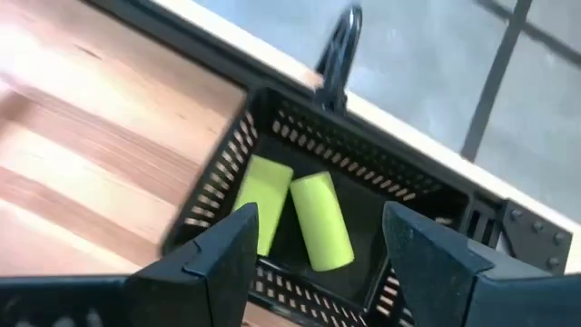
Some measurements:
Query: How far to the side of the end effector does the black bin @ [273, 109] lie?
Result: Left by 1.0 in
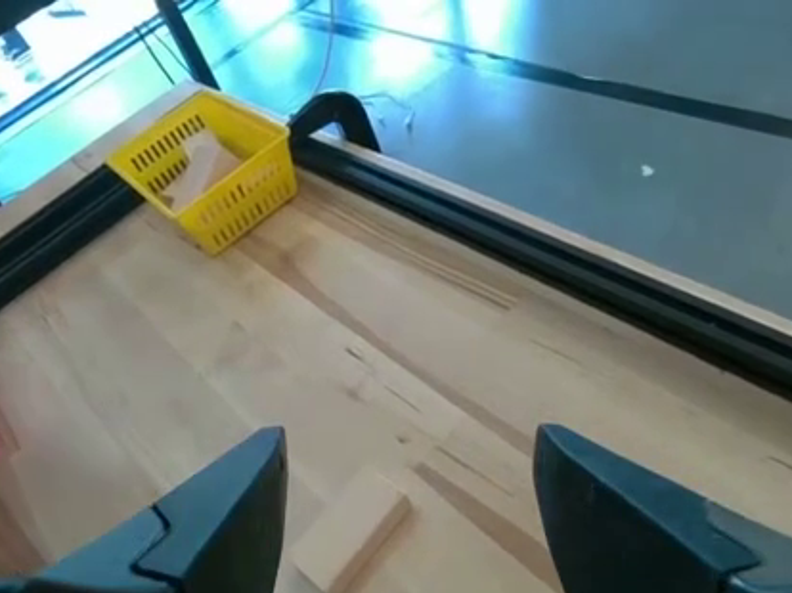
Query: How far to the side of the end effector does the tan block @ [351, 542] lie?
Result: Left by 0.6 in
